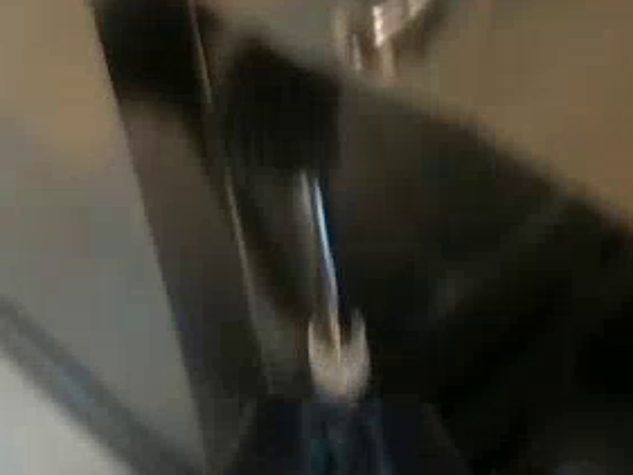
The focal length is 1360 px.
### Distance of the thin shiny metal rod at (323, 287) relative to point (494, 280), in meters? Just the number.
0.081

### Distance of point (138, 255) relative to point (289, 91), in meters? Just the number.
0.053

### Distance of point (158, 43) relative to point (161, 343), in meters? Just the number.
0.080

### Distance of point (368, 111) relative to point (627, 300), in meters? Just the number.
0.111

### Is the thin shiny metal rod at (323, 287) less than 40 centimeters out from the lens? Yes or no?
Yes

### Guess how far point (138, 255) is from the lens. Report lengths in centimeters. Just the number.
25.0

